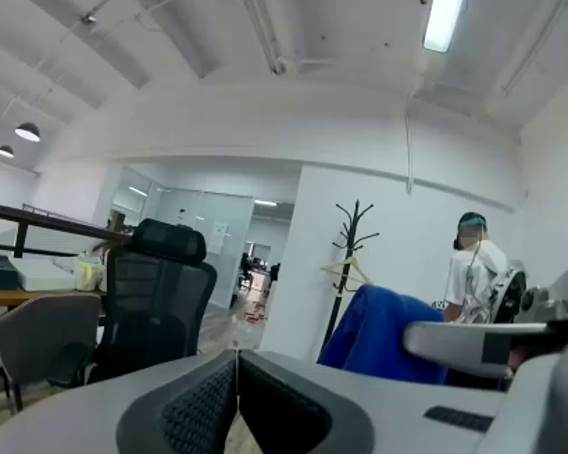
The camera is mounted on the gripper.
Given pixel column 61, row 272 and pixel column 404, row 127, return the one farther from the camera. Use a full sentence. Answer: Between pixel column 61, row 272 and pixel column 404, row 127, the one lying at greater depth is pixel column 404, row 127.
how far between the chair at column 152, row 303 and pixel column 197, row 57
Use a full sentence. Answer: Between the chair at column 152, row 303 and pixel column 197, row 57, the distance is 330 cm.
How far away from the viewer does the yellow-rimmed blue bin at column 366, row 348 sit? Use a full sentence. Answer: This image doesn't seem to have a yellow-rimmed blue bin in it.
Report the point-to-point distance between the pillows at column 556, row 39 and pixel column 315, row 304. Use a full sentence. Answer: I can't spot any pillows.
